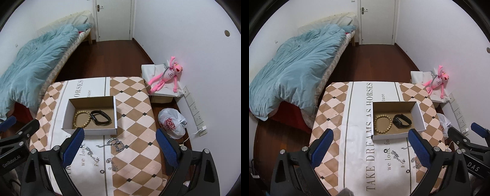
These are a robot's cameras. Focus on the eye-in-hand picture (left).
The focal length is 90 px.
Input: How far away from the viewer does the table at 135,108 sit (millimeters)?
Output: 372
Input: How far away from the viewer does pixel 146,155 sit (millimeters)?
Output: 266
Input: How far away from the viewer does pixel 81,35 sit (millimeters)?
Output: 1094
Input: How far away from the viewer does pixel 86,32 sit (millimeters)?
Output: 1250
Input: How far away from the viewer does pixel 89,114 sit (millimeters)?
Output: 346
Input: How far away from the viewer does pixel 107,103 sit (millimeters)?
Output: 350
